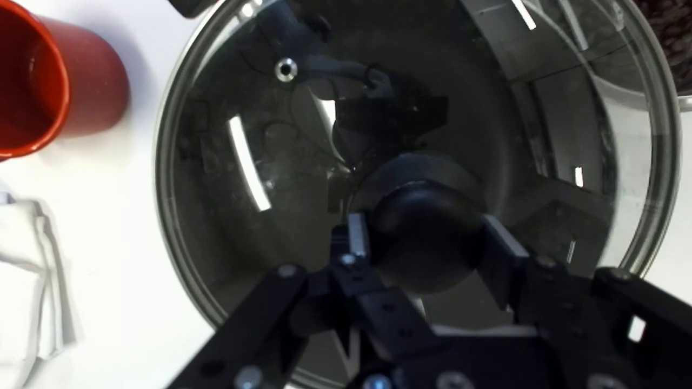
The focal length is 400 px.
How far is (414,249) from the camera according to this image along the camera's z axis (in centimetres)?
14.8

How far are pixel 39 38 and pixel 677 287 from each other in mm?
547

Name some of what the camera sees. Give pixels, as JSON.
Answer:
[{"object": "round clear glass lid", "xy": [416, 134]}]

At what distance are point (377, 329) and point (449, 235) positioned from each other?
66mm

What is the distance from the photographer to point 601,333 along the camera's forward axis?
0.293 feet

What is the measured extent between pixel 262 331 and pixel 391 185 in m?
0.078

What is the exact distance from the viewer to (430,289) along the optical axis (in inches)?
5.95

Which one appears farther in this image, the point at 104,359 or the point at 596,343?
the point at 104,359

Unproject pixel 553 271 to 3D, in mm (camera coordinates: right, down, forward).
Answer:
(64, 23, 122)

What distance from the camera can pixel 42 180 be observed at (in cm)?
32.0

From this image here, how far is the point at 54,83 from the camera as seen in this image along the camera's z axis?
298 millimetres

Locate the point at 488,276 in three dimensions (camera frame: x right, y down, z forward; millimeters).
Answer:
(56, 32, 156)

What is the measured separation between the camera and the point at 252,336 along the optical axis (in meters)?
0.092

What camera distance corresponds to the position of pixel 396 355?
0.082 meters

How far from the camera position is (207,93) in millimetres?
184

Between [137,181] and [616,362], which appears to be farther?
[137,181]

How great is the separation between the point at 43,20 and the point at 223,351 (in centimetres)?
25.2

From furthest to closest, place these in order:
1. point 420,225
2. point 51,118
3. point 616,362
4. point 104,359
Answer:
point 104,359
point 51,118
point 420,225
point 616,362
